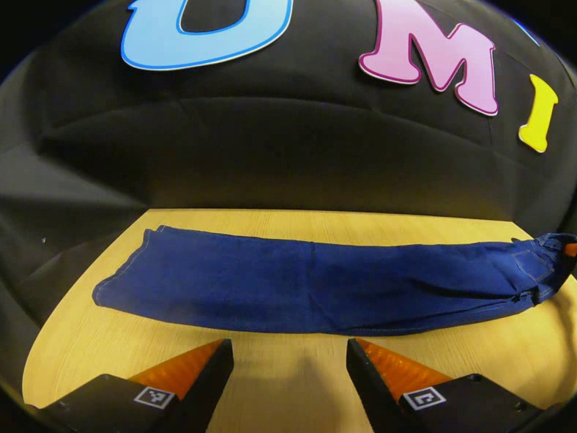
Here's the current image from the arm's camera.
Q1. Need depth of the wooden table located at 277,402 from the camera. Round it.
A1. 15 centimetres.

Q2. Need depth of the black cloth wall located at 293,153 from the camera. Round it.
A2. 40 centimetres.

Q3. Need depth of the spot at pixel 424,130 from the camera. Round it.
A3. 35 centimetres.

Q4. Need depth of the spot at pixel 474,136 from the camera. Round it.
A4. 35 centimetres.

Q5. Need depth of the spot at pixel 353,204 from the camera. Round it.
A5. 50 centimetres.

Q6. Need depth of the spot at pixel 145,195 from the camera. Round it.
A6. 45 centimetres.

